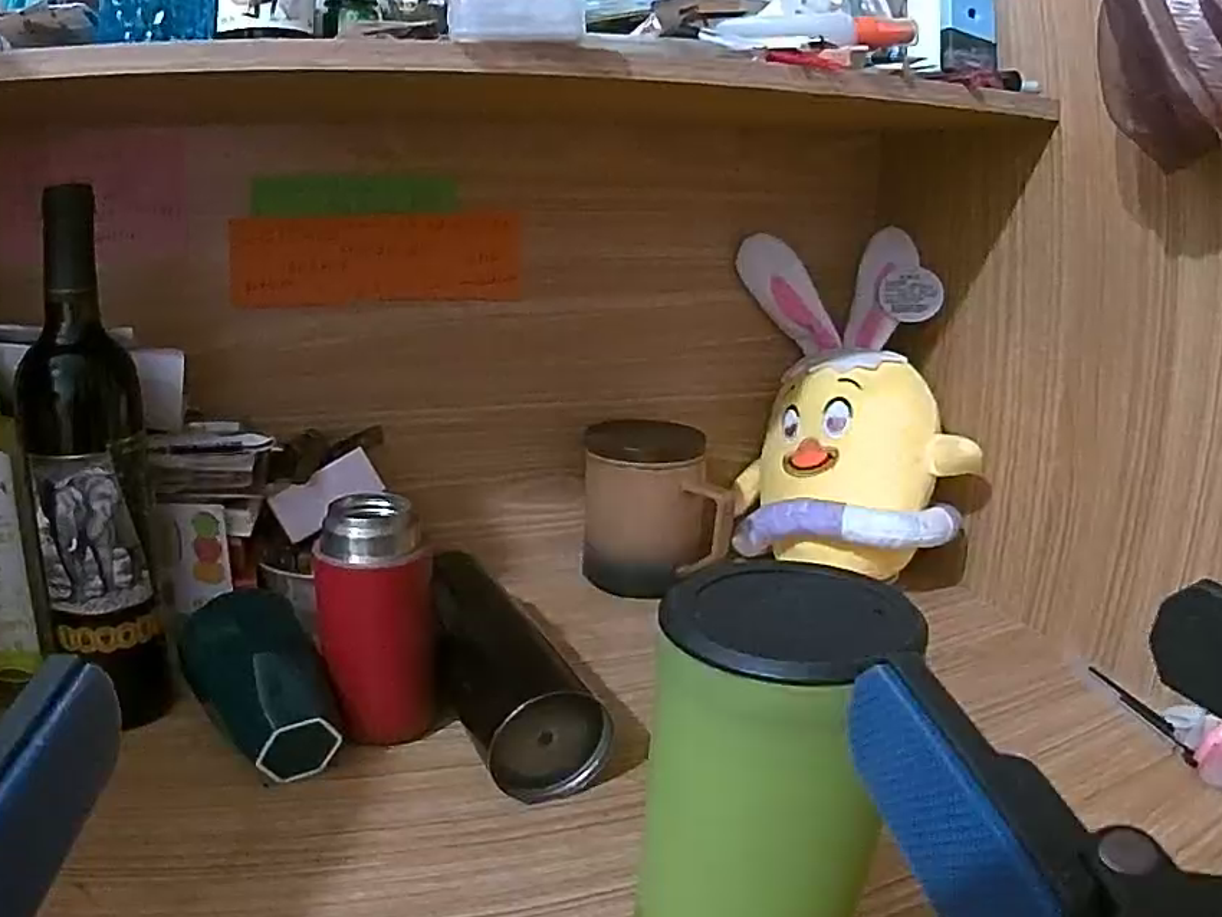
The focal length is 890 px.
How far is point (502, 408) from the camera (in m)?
0.669
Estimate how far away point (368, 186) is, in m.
0.610
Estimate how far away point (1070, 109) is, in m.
0.465
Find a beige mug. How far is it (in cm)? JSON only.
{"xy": [657, 516], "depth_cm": 60.9}
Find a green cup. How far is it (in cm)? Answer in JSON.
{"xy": [761, 822], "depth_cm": 17.8}
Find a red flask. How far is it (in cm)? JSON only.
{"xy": [370, 562], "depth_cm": 42.7}
